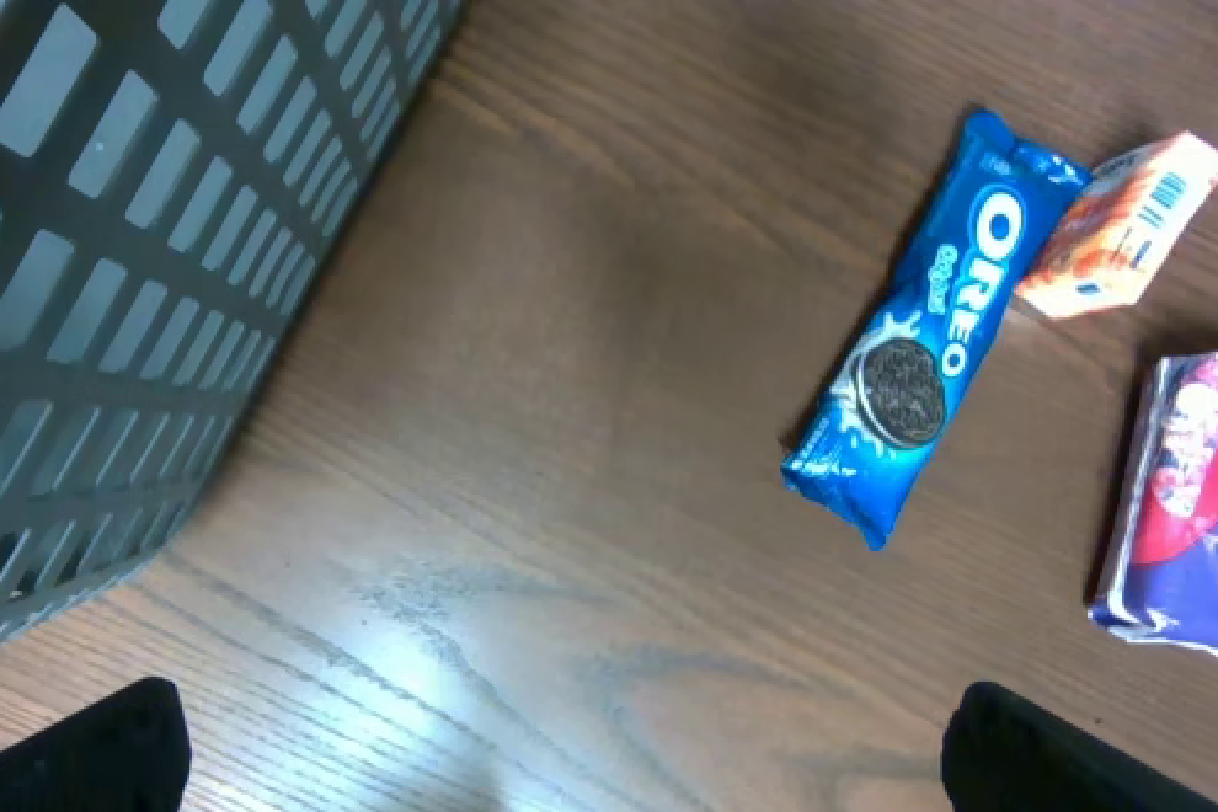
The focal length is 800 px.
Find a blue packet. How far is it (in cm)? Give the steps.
Pixel: (1012, 185)
Edges: (828, 505), (1031, 143)
Size in pixels = √((1031 − 828)² + (505 − 143)²) = 415 px
True size ≈ 19.1 cm
Distance from the camera = focal length × true size / size in pixels = 800 × 19.1 / 415 = 36.8 cm
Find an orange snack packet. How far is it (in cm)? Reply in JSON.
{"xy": [1150, 188], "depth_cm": 32.2}
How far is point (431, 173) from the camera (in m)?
0.37
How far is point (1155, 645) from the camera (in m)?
0.37
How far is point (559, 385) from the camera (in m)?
0.37
